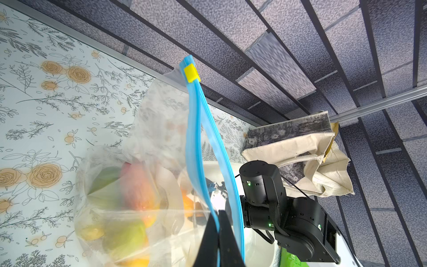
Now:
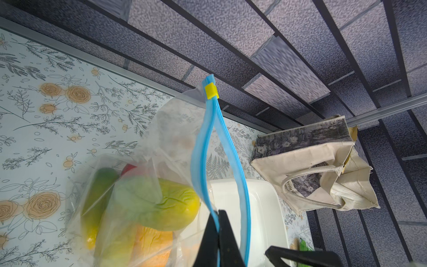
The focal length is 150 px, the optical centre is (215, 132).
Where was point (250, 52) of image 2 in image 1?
[244, 46]
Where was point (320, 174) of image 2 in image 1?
[304, 163]
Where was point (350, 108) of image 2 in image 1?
[333, 105]
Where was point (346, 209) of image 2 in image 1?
[326, 195]
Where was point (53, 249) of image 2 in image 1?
[56, 217]
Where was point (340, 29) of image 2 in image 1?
[325, 29]
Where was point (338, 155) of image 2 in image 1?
[320, 145]
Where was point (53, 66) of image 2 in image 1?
[54, 45]
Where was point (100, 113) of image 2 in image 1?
[100, 94]
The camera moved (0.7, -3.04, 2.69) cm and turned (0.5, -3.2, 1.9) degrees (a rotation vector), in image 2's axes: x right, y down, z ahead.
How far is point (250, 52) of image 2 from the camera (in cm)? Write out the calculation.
Same point in image 1: (244, 46)
Lens distortion: small, but non-square pixels can throw off triangulation
Depth ≈ 39.7 cm
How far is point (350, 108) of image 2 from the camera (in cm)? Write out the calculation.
Same point in image 1: (333, 105)
Lens distortion: small
With the camera's turn undone = (333, 105) rotated by (-0.5, 3.2, -1.9) degrees = (346, 101)
Disparity in y = 101 - 108 = -7 px, too small to triangulate
Depth ≈ 64.2 cm
